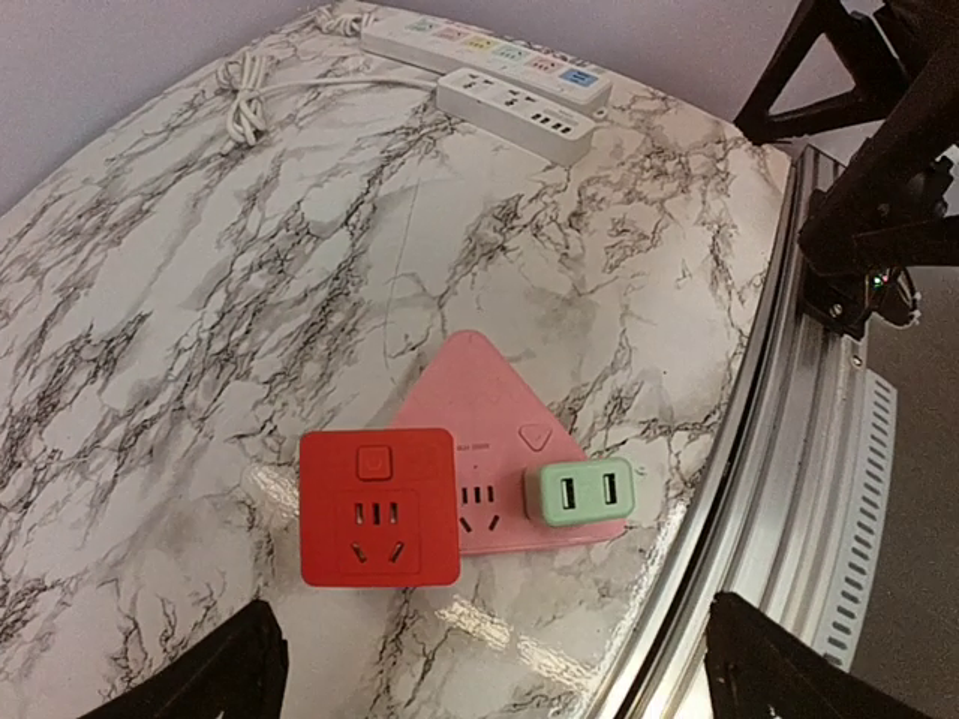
(1) To correct an aim that landed on the light green USB plug cube near (571, 493) when the red cube socket was the target, which way in the image should it move, left or right?
Solution: left
(2) If a flashlight at the red cube socket were aimed straight at the light green USB plug cube near (571, 493), which way across the photo would its beam point, right or left?
Solution: right
